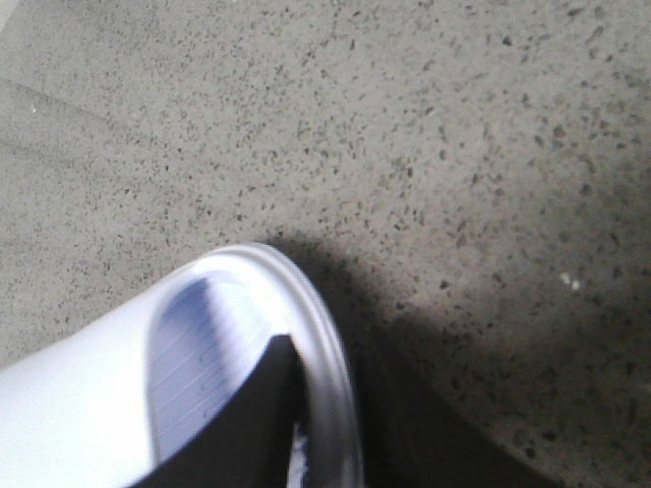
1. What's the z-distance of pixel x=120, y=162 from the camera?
25.4 cm or so.
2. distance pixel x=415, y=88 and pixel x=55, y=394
Close to 14.6 cm.
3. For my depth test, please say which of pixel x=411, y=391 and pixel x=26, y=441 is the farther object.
Probably pixel x=26, y=441.
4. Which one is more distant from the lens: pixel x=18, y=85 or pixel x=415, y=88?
Pixel x=18, y=85 is further away.
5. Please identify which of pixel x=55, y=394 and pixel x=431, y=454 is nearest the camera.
Pixel x=431, y=454.
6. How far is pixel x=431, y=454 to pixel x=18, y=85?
Best guess: 41.9 cm.
